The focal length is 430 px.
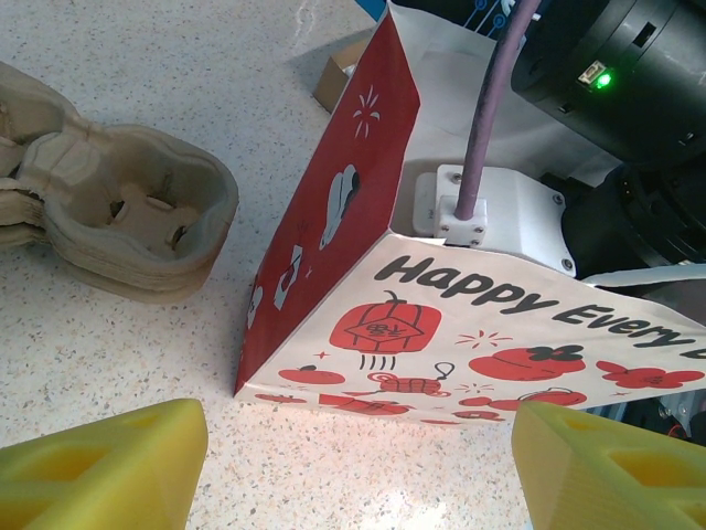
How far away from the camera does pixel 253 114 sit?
0.462 meters

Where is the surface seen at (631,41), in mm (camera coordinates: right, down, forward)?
(81, -65, 123)

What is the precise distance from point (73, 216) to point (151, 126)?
18.3 centimetres

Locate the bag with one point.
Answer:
(441, 310)

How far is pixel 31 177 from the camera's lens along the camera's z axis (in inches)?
9.79

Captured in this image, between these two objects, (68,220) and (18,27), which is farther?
(18,27)

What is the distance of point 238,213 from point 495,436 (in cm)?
32.0

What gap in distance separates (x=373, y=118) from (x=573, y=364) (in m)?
0.151

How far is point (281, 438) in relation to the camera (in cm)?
32.9

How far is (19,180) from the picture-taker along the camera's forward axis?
246 mm

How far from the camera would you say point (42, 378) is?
0.287 metres

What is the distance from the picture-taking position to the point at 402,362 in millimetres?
220

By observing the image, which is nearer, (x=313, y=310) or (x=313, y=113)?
(x=313, y=310)

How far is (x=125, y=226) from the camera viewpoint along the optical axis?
0.303m

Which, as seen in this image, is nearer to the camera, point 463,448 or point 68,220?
point 68,220

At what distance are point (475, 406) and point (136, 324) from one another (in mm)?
257

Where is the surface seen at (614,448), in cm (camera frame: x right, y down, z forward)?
(4.2, 2.9, 6.8)

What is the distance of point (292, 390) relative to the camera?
11.19 inches
